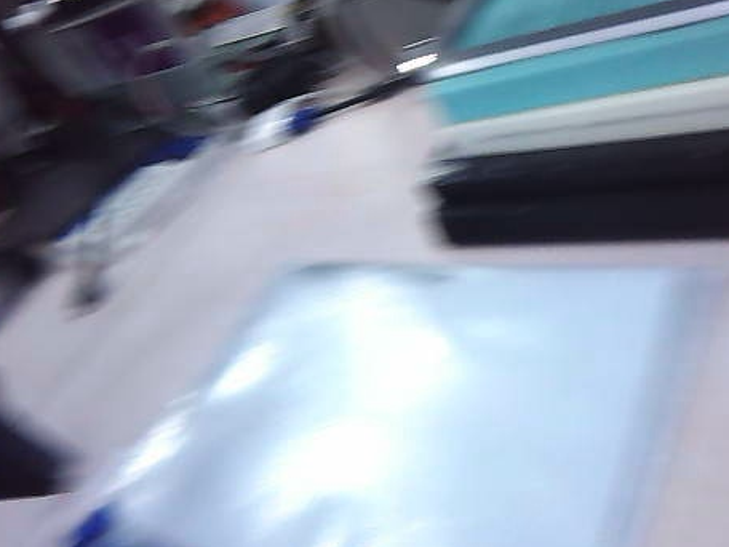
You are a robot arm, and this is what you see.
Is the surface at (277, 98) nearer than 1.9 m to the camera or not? yes
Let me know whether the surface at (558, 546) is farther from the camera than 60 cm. no
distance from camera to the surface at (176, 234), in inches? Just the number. 28.8
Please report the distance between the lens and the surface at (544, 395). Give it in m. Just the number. 0.355
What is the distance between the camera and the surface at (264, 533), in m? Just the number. 0.385
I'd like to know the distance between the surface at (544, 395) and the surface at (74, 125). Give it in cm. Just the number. 89.8
